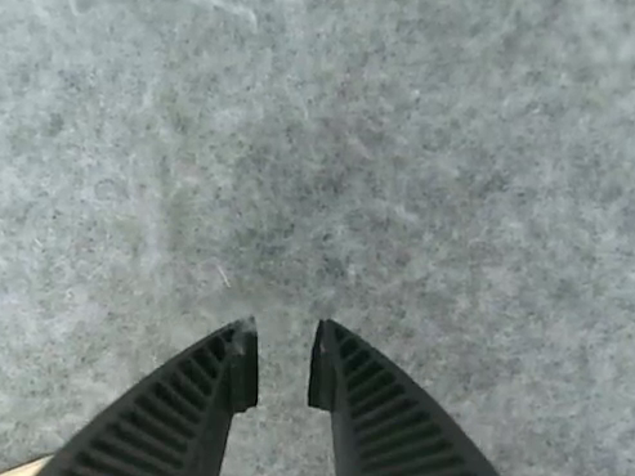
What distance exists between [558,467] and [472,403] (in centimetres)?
2.5

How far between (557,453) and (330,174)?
8.5 centimetres

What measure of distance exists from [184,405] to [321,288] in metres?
0.050

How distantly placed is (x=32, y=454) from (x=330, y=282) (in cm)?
8.6

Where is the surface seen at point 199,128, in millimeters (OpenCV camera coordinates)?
(-29, -27, 140)

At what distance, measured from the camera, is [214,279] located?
140 mm

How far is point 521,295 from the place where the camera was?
13.7 cm

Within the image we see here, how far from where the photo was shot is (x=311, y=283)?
0.455 feet

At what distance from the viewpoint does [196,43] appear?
139 millimetres

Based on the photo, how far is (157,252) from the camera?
141 mm

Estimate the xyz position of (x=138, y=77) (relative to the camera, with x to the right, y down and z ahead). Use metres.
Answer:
(-0.043, -0.039, 0.140)

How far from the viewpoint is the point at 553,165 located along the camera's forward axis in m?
0.137

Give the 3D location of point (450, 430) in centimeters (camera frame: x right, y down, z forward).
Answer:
(2.2, 3.2, 9.6)

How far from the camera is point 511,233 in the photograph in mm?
137

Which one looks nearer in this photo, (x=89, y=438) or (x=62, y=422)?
(x=89, y=438)

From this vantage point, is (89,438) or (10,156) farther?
(10,156)

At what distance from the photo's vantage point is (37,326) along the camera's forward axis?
0.471ft

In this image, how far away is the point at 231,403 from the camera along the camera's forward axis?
11.2 cm

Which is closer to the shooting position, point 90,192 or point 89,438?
point 89,438

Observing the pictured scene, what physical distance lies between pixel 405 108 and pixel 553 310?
59 millimetres

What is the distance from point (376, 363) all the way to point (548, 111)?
0.236ft
